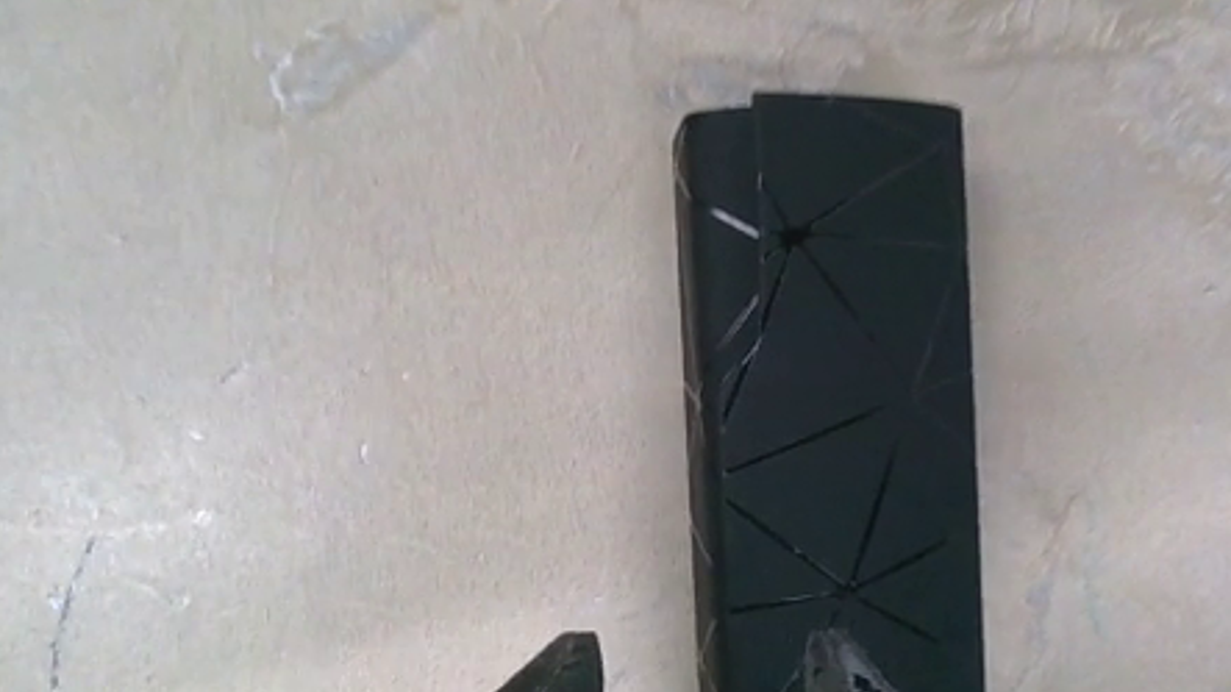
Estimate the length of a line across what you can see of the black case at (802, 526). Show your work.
Real size ≈ 5.4 cm
Edge pixels: (694, 531), (977, 518)
Size in pixels = √((977 − 694)² + (531 − 518)²) = 283 px
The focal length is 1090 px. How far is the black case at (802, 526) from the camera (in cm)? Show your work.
Distance = focal length × real size / size in pixels = 1090 × 5.4 / 283 = 20.8 cm
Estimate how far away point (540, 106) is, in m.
0.22
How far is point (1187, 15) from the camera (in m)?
0.25
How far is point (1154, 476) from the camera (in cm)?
25.5
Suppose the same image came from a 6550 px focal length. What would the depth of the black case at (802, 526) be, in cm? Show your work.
Distance = focal length × real size / size in pixels = 6550 × 5.4 / 283 = 125.0 cm
